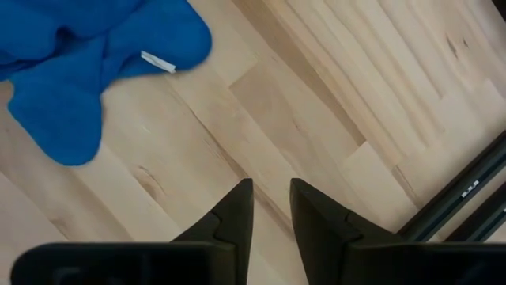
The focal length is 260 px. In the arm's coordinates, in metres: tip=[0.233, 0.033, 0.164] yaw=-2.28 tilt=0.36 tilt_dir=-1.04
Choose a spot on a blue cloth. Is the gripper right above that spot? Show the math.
Blue cloth: pixel (73, 42)
Spot straight below the gripper: (240, 156)
Offset right in the picture ≈ -0.163 m
Offset up in the picture ≈ 0.112 m
Picture right, in the arm's axes = (cos(yaw), sin(yaw)) = (cos(-2.28), sin(-2.28)) = (-0.651, -0.759)
Picture up, in the arm's axes = (-sin(yaw), cos(yaw)) = (0.759, -0.651)
Move = offset right * picture right + offset up * picture up = -0.163 * (-0.651, -0.759) + 0.112 * (0.759, -0.651) = (0.191, 0.051) m
Goal = tip + move = (0.233, 0.033) + (0.191, 0.051) = (0.424, 0.084) m
Distance to move = sqrt(0.191^2 + 0.051^2) = 0.198 m
Lined up (within 0.02 m)? 0.198 >= 0.02, so no
